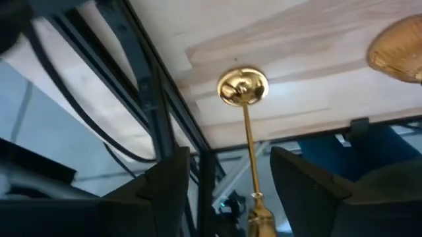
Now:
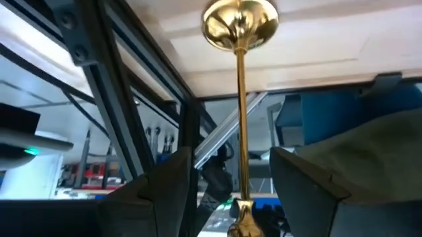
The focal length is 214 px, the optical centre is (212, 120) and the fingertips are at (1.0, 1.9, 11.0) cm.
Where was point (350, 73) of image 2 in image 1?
[330, 120]
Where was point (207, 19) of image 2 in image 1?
[221, 86]
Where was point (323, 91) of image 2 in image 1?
[313, 138]
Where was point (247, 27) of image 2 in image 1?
[248, 87]
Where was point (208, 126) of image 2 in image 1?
[221, 176]
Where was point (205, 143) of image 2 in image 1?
[221, 186]
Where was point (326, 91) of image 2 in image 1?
[316, 138]
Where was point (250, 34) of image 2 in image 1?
[251, 92]
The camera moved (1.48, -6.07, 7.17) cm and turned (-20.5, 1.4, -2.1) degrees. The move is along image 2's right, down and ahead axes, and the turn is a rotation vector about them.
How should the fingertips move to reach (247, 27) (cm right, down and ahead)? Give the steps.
Same point in image 1: (248, 87)
Lens distortion: small
Without the rotation = (248, 87) rotated by (20.5, -1.4, 2.1) degrees = (250, 2)
Disparity in y = 2 - 27 = -25 px
Pixels from centre = 2 - 120 = -118 px
Depth = (focal length * move down - pixels from centre * move ahead) / disparity = (214 * (-6.07) - (-118) * 7.17) / (-25) = (-1298.98 - (-846.06)) / (-25) = -452.92 / (-25) = 18.1 cm
Right of the camera = (x - centre x) * depth / focal length = (247 - 212) * 18.1 / 214 = 3.0 cm
Down from the camera = (y - centre y) * depth / focal length = (27 - 120) * 18.1 / 214 = -7.9 cm
Offset = (right, down, depth) - fingertips = (3.0, -7.9, 18.1) - (1.0, 1.9, 11.0) = (2.0, -9.8, 7.1) cm
Would the fingertips close on that exact spot? no
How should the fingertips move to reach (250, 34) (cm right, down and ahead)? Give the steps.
Same point in image 1: (251, 92)
Lens distortion: small
Without the rotation = (251, 92) rotated by (20.5, -1.4, 2.1) degrees = (253, 8)
Disparity in y = 8 - 34 = -26 px
Pixels from centre = 8 - 120 = -112 px
Depth = (focal length * move down - pixels from centre * move ahead) / disparity = (214 * (-6.07) - (-112) * 7.17) / (-26) = (-1298.98 - (-803.04)) / (-26) = -495.94 / (-26) = 19.1 cm
Right of the camera = (x - centre x) * depth / focal length = (250 - 212) * 19.1 / 214 = 3.4 cm
Down from the camera = (y - centre y) * depth / focal length = (34 - 120) * 19.1 / 214 = -7.7 cm
Offset = (right, down, depth) - fingertips = (3.4, -7.7, 19.1) - (1.0, 1.9, 11.0) = (2.4, -9.6, 8.1) cm
Would the fingertips close on that exact spot? no
